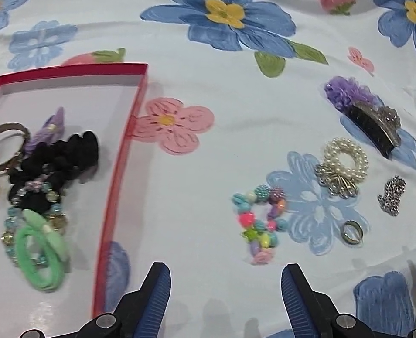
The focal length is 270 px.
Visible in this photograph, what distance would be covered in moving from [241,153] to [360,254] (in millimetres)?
146

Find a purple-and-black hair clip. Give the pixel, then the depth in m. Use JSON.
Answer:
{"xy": [366, 113], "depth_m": 0.318}

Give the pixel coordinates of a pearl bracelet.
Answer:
(345,165)

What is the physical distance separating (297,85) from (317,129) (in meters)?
0.090

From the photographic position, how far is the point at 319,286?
0.586ft

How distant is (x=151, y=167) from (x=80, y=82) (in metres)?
0.157

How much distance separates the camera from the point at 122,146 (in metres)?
0.196

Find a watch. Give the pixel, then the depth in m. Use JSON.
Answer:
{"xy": [0, 145], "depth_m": 0.217}

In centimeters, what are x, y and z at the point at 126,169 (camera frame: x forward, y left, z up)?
(21.8, 6.8, 0.0)

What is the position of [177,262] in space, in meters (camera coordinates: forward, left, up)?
(0.176, 0.021, -0.063)

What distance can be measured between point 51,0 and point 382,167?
55.7 cm

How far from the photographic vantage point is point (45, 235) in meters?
0.152

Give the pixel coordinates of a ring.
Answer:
[352,232]

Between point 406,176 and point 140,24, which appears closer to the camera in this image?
point 406,176

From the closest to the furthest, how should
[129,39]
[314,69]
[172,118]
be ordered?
[172,118] → [129,39] → [314,69]

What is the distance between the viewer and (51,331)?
5.08 inches

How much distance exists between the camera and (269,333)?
15.0cm

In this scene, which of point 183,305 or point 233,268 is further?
point 233,268

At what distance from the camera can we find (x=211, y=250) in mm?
187

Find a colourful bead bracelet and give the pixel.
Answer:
(260, 222)

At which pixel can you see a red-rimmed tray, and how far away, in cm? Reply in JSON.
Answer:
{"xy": [127, 123], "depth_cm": 21.0}

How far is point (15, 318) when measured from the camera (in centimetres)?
12.8

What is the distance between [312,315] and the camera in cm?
7.4
